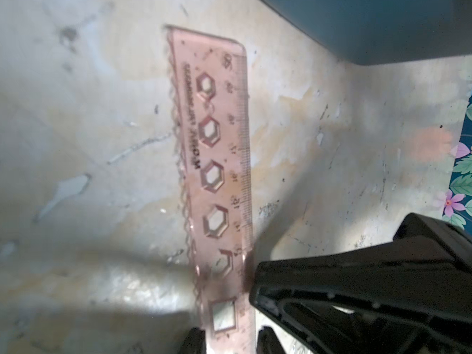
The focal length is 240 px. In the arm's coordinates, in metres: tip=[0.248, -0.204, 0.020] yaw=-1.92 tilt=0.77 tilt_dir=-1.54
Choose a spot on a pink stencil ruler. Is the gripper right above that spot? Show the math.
Pink stencil ruler: pixel (218, 166)
Where the gripper would land: (234, 338)
Gap right in the picture ≈ 0.001 m
Gap up in the picture ≈ 0.064 m
Picture right, in the arm's axes = (cos(yaw), sin(yaw)) = (cos(-1.92), sin(-1.92)) = (-0.342, -0.940)
Picture up, in the arm's axes = (-sin(yaw), cos(yaw)) = (0.940, -0.342)
Move = gap right · picture right + gap up · picture up = 0.001 · (-0.342, -0.940) + 0.064 · (0.940, -0.342) = (0.060, -0.023) m
Target = tip + move = (0.248, -0.204) + (0.060, -0.023) = (0.308, -0.227) m
Length of the move = √(0.060² + (-0.023)²) = 0.064 m
Lined up (within 0.02 m)? 0.064 ≥ 0.02, so no
